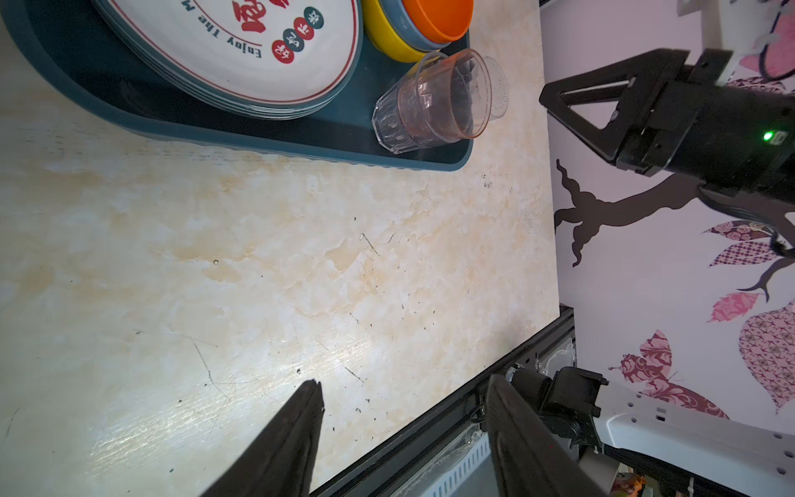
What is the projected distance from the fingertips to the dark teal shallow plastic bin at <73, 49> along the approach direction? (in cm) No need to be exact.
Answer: about 15 centimetres
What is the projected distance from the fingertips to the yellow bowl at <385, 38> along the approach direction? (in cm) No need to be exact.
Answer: about 29 centimetres
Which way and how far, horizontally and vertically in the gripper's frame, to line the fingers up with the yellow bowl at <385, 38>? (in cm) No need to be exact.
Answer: 1 centimetre left, 13 centimetres up
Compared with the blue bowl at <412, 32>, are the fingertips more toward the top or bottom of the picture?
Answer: bottom
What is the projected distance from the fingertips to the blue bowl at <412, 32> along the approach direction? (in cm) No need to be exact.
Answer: about 27 centimetres
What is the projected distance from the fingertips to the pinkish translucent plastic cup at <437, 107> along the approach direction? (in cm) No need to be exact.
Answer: about 22 centimetres
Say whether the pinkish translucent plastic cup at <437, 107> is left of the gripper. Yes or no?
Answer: no
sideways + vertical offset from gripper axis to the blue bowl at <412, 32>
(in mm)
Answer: 15 millimetres right, 134 millimetres up
